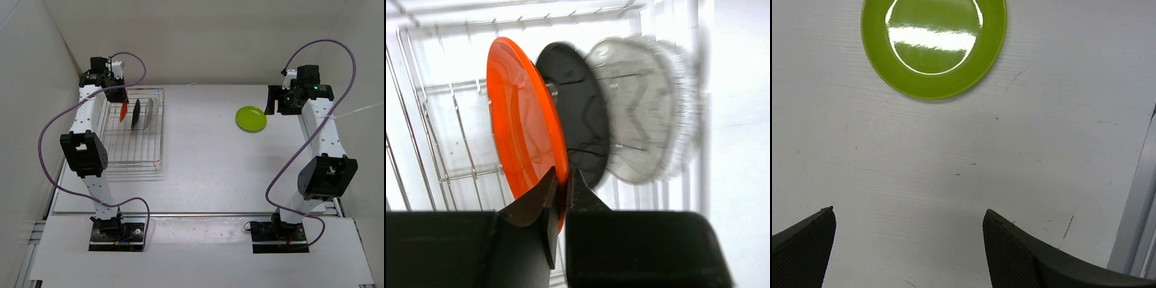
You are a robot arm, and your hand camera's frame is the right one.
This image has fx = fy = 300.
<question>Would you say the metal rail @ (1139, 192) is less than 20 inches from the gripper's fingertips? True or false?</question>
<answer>true</answer>
